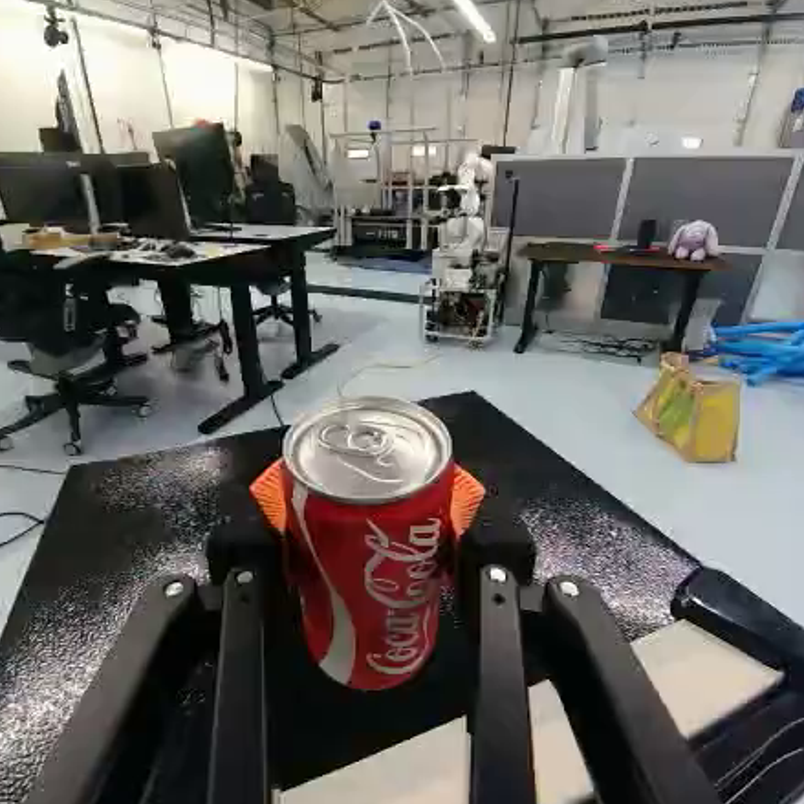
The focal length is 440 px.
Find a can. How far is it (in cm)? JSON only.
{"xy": [370, 458], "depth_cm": 13.2}
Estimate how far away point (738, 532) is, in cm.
144.1
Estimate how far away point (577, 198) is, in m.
2.94
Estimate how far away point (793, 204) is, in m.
2.53
